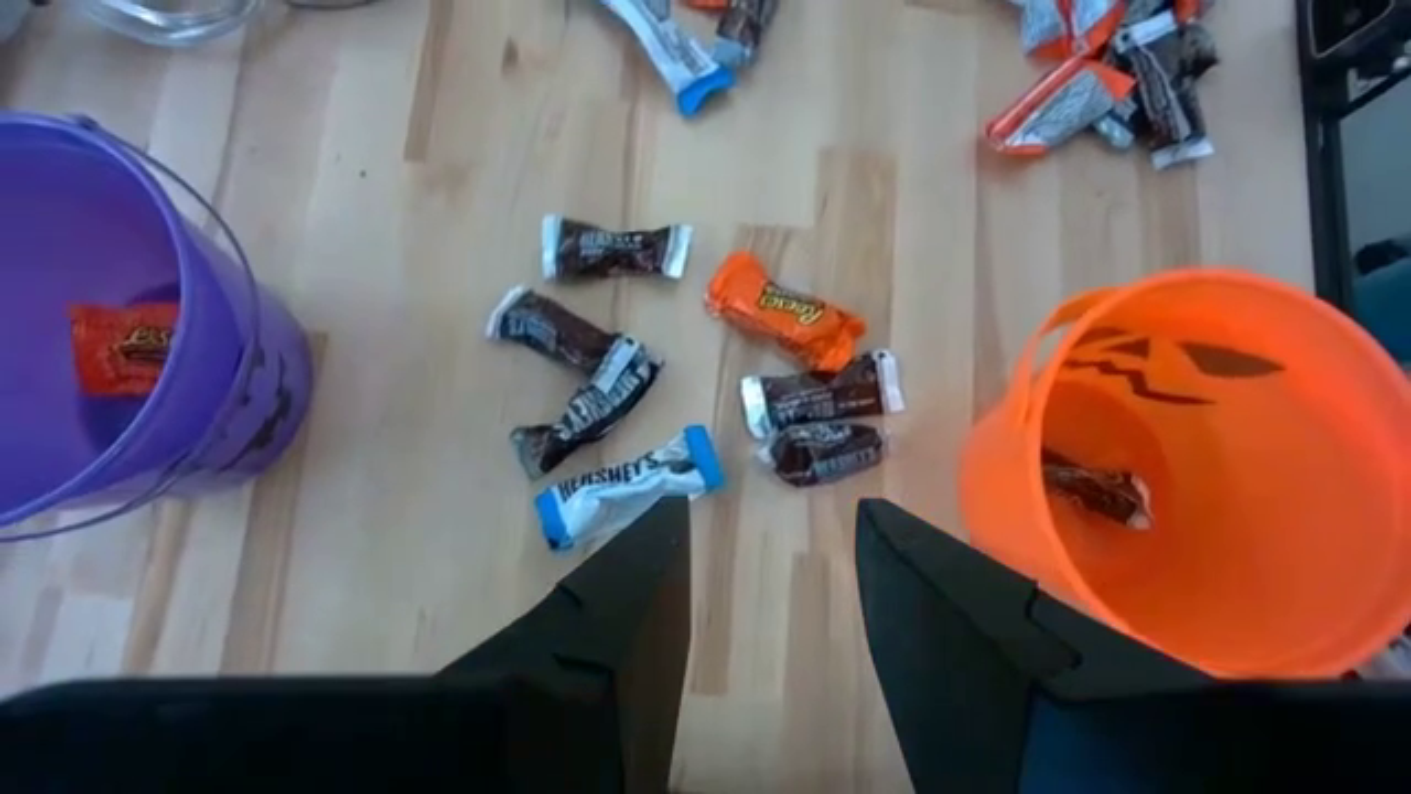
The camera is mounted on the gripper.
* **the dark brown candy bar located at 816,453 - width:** 2.8 centimetres
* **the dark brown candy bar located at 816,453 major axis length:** 5.7 centimetres
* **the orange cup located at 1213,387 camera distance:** 31.8 centimetres
